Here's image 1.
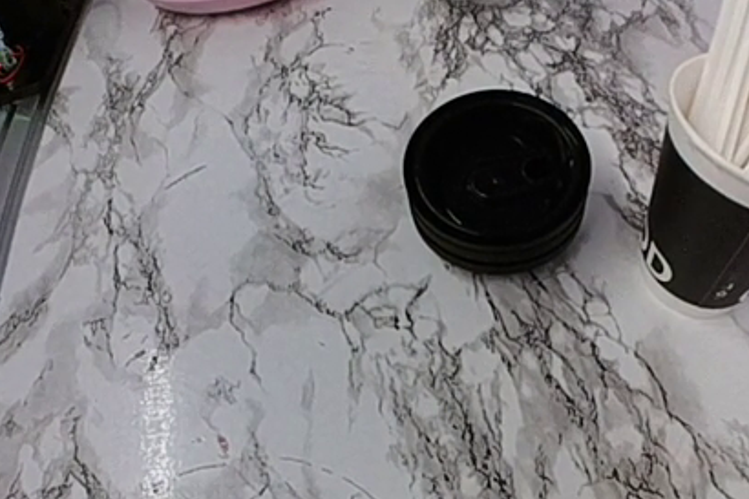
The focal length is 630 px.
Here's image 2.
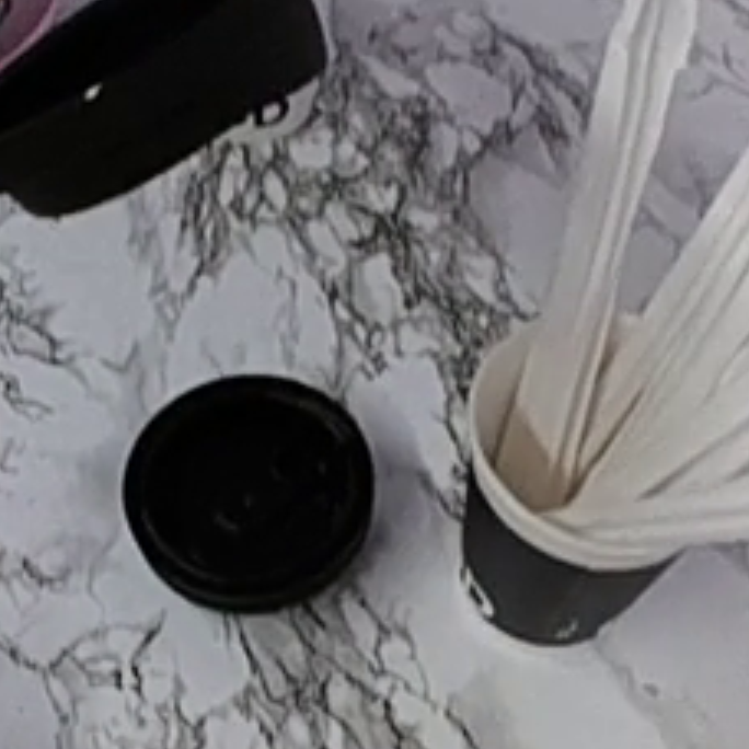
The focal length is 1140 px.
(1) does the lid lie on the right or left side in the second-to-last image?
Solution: Right
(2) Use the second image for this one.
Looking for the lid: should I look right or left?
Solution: Left
